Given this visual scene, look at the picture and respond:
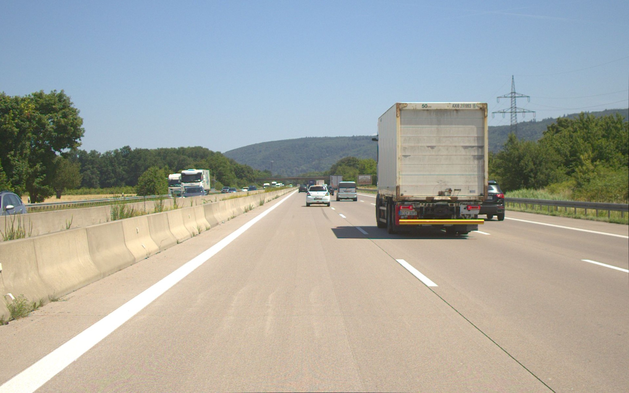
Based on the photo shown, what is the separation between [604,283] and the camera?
1753 centimetres

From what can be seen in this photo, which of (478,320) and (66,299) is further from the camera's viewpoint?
(66,299)

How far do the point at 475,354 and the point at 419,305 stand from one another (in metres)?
3.95

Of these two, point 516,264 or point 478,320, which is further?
point 516,264

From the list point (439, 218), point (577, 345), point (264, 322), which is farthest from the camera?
point (439, 218)

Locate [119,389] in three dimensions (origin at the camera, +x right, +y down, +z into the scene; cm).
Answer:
(-143, 145, 830)

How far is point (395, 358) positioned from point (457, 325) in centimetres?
248

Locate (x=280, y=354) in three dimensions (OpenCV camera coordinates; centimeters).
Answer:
(-28, 145, 1012)

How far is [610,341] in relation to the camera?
36.1 ft

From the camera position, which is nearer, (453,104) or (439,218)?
(453,104)

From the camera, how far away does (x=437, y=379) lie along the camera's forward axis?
8.92m

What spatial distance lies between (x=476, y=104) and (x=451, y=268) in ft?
33.9

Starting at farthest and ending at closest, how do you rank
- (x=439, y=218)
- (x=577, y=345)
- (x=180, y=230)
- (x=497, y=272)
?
(x=439, y=218), (x=180, y=230), (x=497, y=272), (x=577, y=345)

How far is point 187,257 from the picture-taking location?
75.9 feet

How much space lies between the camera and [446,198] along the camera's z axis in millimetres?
30078

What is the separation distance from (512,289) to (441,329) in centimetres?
477

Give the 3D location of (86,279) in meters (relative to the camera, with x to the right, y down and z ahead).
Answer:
(-3.27, 1.25, 16.25)

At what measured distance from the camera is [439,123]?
30089mm

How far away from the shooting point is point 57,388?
8.37 meters

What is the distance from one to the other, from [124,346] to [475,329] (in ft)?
12.3

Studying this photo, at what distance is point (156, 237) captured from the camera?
24340 millimetres

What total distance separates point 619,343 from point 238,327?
3.94 meters

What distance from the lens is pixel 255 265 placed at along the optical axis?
2096 centimetres
